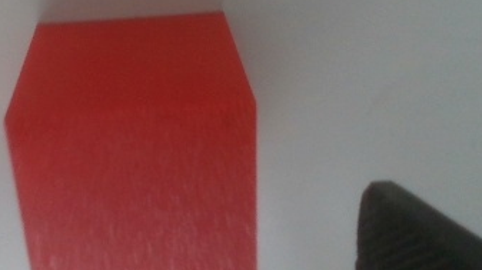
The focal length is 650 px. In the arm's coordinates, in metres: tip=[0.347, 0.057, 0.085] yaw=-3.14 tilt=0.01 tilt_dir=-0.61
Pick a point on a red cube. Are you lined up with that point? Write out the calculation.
Red cube: pixel (135, 162)
Going straight down, the gripper lands at: (171, 210)
Offset right in the picture ≈ -0.006 m
Offset up in the picture ≈ 0.012 m
Picture right, in the arm's axes = (cos(yaw), sin(yaw)) = (cos(-3.14), sin(-3.14)) = (-1.000, -0.002)
Picture up, in the arm's axes = (-sin(yaw), cos(yaw)) = (0.002, -1.000)
Move = offset right × picture right + offset up × picture up = -0.006 × (-1.000, -0.002) + 0.012 × (0.002, -1.000) = (0.006, -0.012) m
New position = tip + move = (0.347, 0.057) + (0.006, -0.012) = (0.353, 0.045) m
Length of the move = √(0.006² + (-0.012)²) = 0.013 m
Lined up (within 0.02 m)? 0.013 < 0.02, so yes
